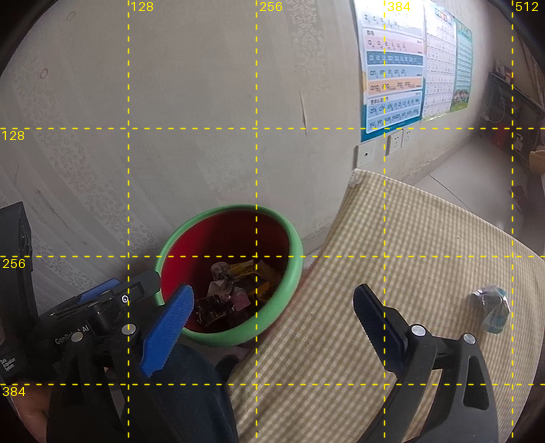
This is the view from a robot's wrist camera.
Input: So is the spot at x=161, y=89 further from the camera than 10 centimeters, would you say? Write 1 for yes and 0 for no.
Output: 1
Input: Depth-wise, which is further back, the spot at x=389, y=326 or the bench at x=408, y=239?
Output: The bench at x=408, y=239
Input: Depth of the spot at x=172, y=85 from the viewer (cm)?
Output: 26.1 centimeters
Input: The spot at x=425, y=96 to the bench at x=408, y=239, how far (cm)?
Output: 71.5 centimeters
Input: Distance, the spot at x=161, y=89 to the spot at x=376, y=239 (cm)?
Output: 43.2 centimeters
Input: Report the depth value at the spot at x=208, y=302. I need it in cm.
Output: 34.8 centimeters
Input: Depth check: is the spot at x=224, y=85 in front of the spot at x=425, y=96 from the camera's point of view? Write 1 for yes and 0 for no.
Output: 1
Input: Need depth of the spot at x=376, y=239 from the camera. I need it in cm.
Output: 29.9 centimeters
